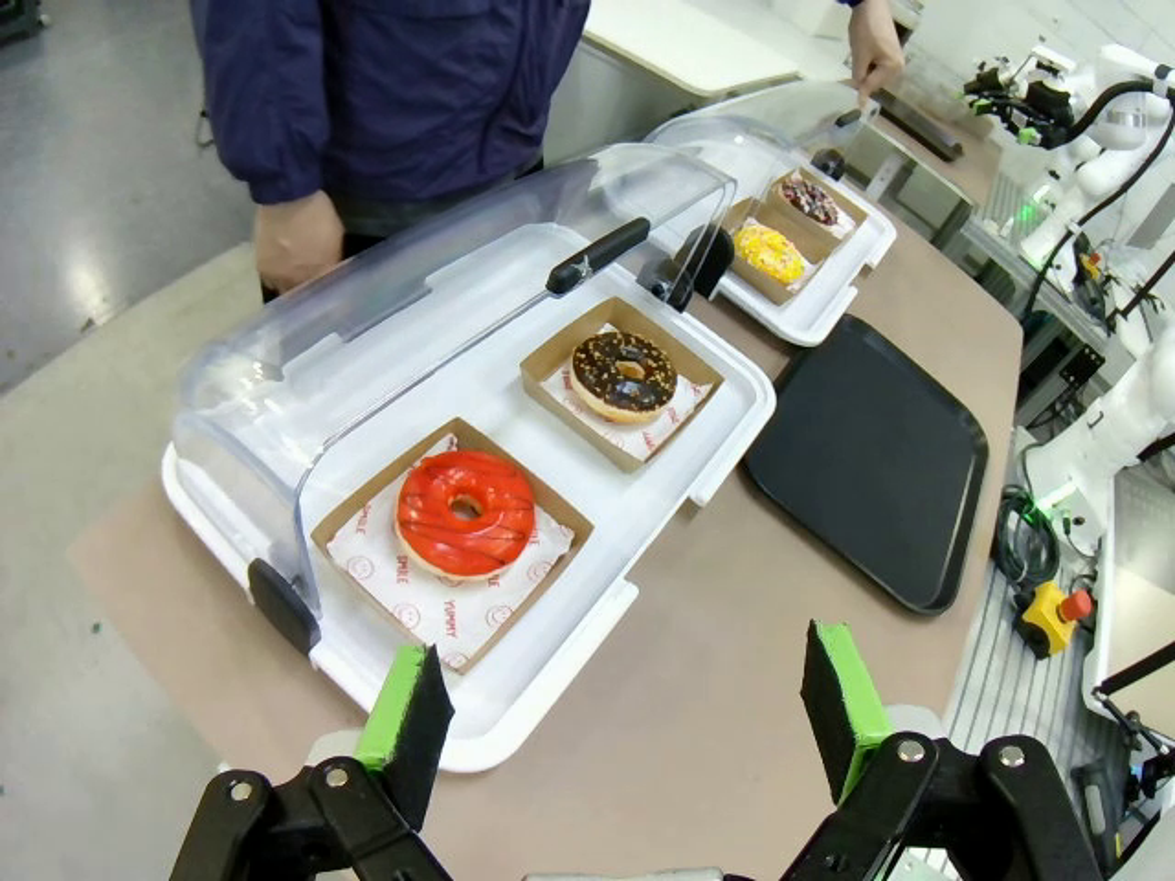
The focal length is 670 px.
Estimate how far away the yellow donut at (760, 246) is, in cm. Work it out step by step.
Physical size ~ 9.2 cm
Edges: (735, 233), (803, 270)
Size in the image = sqrt((803 - 735)**2 + (270 - 233)**2) = 77 px
Distance from the camera = focal length * physical size / size in the image = 670 * 9.2 / 77 = 80.1 cm
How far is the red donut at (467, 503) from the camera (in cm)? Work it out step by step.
Physical size ~ 9.1 cm
Edges: (398, 509), (533, 520)
Size in the image = sqrt((533 - 398)**2 + (520 - 509)**2) = 135 px
Distance from the camera = focal length * physical size / size in the image = 670 * 9.1 / 135 = 45.2 cm
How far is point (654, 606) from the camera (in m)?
0.480
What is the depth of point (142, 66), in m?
2.005
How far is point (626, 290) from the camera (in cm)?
62.9
